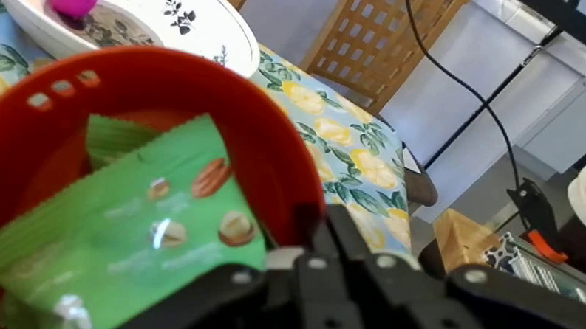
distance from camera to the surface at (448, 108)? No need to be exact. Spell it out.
two hundred thirteen centimetres
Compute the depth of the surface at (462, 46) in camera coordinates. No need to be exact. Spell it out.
two hundred three centimetres
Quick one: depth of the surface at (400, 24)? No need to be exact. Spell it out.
one hundred seventy-nine centimetres
